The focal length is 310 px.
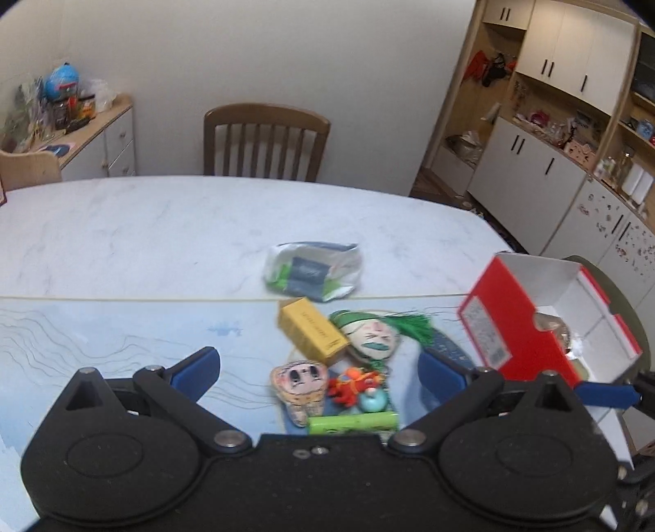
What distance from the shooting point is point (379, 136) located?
1.218 m

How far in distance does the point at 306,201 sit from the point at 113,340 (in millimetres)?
387

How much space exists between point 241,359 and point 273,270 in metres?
0.104

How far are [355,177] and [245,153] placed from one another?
20.86 inches

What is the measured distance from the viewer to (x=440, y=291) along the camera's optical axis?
0.430 metres

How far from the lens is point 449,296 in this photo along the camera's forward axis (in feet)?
1.398

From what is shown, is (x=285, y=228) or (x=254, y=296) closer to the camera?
(x=254, y=296)

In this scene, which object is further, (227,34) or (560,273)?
(227,34)

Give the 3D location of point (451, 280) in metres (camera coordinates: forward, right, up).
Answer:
(0.456, 0.207, -0.002)

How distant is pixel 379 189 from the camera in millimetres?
1420

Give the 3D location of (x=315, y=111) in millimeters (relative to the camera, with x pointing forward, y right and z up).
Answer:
(1080, -24, 664)

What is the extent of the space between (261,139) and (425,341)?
0.975 metres

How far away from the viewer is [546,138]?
1.690 meters

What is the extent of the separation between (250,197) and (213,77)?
75.3 centimetres

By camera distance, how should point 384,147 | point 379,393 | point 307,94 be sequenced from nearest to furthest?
point 379,393 → point 307,94 → point 384,147

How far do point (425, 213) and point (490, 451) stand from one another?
611 millimetres

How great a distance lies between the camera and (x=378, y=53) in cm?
94.1

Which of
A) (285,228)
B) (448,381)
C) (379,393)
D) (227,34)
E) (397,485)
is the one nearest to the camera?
(397,485)

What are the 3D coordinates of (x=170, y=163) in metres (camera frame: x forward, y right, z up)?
(1.062, -0.612, 0.472)

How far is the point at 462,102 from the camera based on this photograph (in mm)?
2455

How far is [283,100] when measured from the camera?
101.8cm

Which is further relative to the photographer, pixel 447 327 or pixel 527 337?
pixel 447 327

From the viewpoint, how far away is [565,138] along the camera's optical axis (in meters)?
1.647
